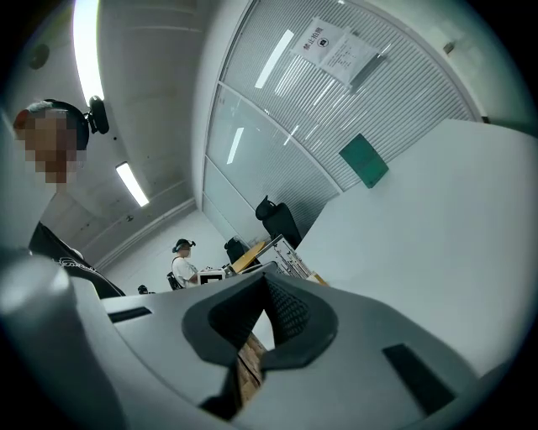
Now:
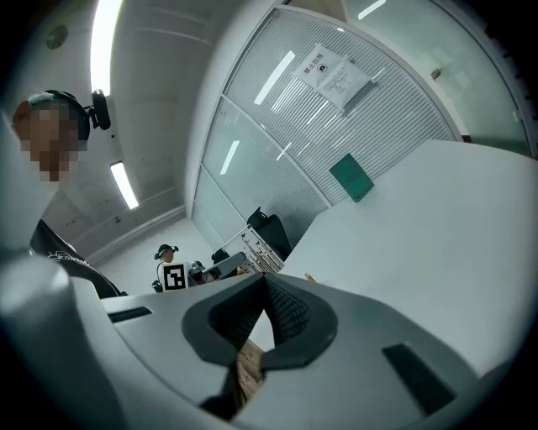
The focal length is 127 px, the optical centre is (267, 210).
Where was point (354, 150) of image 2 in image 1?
[365, 130]
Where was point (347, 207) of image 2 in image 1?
[359, 194]
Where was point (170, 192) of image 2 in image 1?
[179, 186]
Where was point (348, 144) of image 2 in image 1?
[359, 124]
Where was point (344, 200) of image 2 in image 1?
[356, 185]
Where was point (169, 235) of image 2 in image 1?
[182, 228]
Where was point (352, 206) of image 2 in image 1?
[365, 192]
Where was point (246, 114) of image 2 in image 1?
[247, 100]
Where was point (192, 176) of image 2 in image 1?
[199, 169]
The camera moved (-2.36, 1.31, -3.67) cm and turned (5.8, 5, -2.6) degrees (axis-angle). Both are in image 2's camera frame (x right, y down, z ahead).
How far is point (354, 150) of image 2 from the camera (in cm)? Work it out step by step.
Match in image 1: (365, 130)
Lens distortion: too large to triangulate
Depth by eye: about 72.6 cm
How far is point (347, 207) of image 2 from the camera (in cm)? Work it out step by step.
Match in image 1: (359, 194)
Lens distortion: too large to triangulate
Depth by eye: about 71.8 cm
